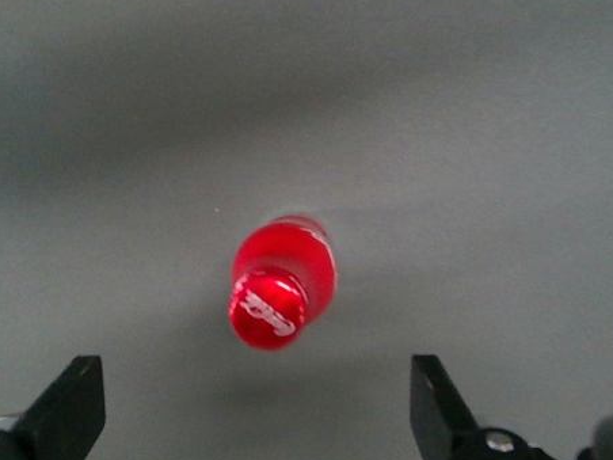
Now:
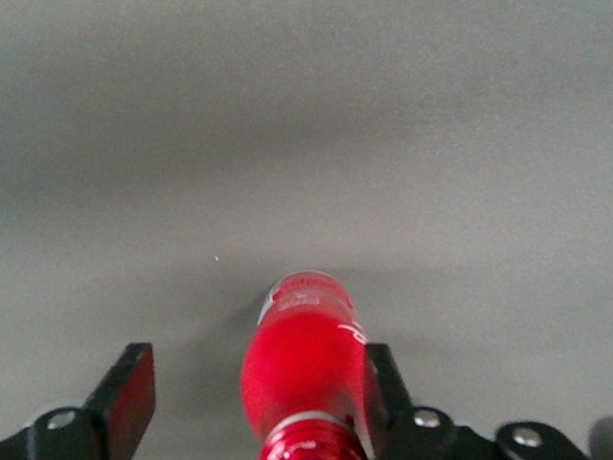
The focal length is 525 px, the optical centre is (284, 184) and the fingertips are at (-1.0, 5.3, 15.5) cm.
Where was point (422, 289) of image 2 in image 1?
[389, 223]
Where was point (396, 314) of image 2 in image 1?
[369, 245]
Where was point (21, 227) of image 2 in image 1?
[51, 198]
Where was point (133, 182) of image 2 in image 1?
[143, 153]
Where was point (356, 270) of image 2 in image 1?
[332, 211]
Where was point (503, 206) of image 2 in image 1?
[452, 149]
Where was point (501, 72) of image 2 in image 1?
[441, 38]
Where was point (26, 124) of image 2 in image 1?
[54, 113]
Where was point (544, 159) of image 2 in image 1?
[484, 108]
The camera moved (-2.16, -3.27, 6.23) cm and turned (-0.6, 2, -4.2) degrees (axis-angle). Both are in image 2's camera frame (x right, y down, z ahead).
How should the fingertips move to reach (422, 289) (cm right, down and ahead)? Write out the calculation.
Same point in image 1: (389, 223)
Lens distortion: small
Corrected for the turn = (389, 223) rotated by (0.6, -2, 4.2) degrees = (367, 224)
Parallax in y = 224 - 289 = -65 px
Pixels from centre = 224 - 184 = 40 px
Depth = (focal length * move down - pixels from centre * move ahead) / parallax = (525 * (-3.27) - 40 * 6.23) / (-65) = (-1716.75 - 249.2) / (-65) = -1965.95 / (-65) = 30.2 cm
Right of the camera = (x - centre x) * depth / focal length = (422 - 284) * 30.2 / 525 = 7.9 cm
Down from the camera = (y - centre y) * depth / focal length = (289 - 184) * 30.2 / 525 = 6.0 cm
From the fingertips = (right, down, depth) - fingertips = (7.9, 6.0, 30.2) - (-1.0, 5.3, 15.5) = (8.9, 0.7, 14.7) cm
Would closing now pinch that exact spot? no
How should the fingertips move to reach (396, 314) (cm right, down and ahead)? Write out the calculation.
Same point in image 1: (369, 245)
Lens distortion: small
Corrected for the turn = (369, 245) rotated by (0.6, -2, 4.2) degrees = (346, 245)
Parallax in y = 245 - 314 = -69 px
Pixels from centre = 245 - 184 = 61 px
Depth = (focal length * move down - pixels from centre * move ahead) / parallax = (525 * (-3.27) - 61 * 6.23) / (-69) = (-1716.75 - 380.03) / (-69) = -2096.78 / (-69) = 30.4 cm
Right of the camera = (x - centre x) * depth / focal length = (396 - 284) * 30.4 / 525 = 6.5 cm
Down from the camera = (y - centre y) * depth / focal length = (314 - 184) * 30.4 / 525 = 7.5 cm
From the fingertips = (right, down, depth) - fingertips = (6.5, 7.5, 30.4) - (-1.0, 5.3, 15.5) = (7.5, 2.2, 14.9) cm
Would closing now pinch that exact spot? no
